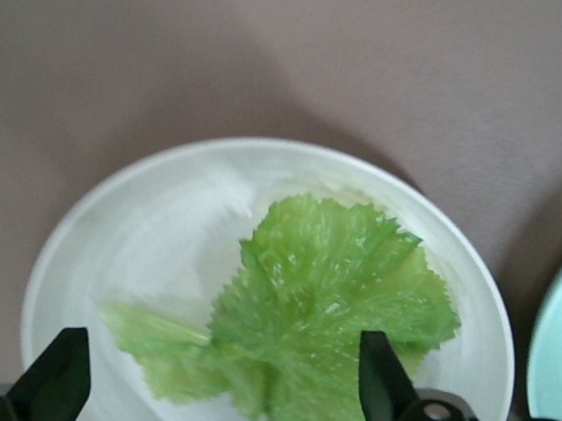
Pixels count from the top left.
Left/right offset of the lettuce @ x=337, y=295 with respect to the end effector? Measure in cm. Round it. Right by 4 centimeters.
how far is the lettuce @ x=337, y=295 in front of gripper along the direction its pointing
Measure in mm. 47 millimeters.
